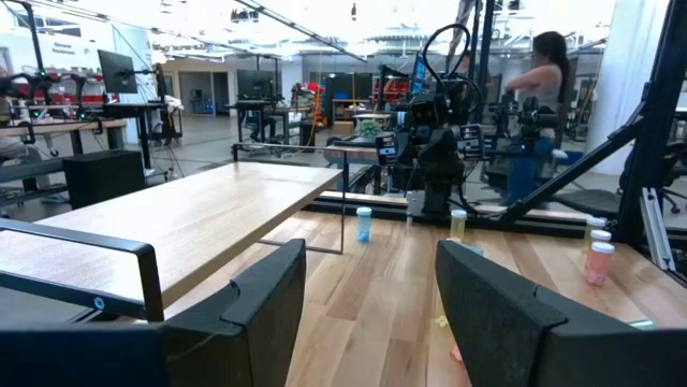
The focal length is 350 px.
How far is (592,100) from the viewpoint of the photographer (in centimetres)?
395.0

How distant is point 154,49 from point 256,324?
5016 mm

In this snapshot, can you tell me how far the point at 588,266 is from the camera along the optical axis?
516 millimetres

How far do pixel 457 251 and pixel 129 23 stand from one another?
16.510ft

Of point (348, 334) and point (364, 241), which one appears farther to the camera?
point (364, 241)

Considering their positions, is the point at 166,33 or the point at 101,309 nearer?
the point at 101,309

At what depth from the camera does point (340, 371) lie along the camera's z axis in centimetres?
34.1

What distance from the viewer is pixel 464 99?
2.087 feet

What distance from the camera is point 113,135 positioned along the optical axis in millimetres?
3429

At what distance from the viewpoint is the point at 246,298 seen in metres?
0.067

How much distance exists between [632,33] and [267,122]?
400.2 cm

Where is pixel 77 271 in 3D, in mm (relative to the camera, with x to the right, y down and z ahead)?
(-175, 49, 225)

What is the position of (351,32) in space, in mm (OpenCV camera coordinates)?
(65, -1939, 4108)

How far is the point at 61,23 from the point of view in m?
3.617

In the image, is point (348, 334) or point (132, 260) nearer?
point (132, 260)

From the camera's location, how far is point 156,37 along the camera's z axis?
4125 mm

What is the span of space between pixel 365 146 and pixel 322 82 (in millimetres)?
2646
